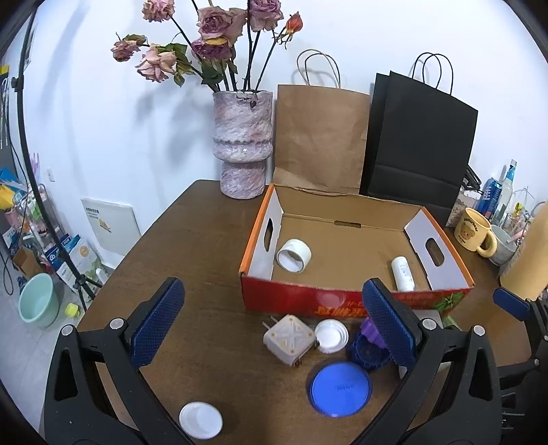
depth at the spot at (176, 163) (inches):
22
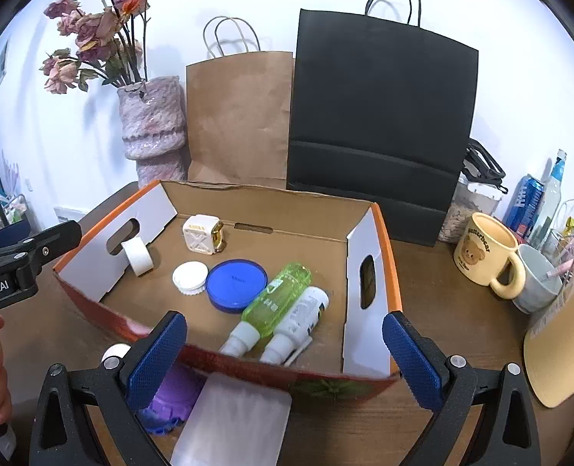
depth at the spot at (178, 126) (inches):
15
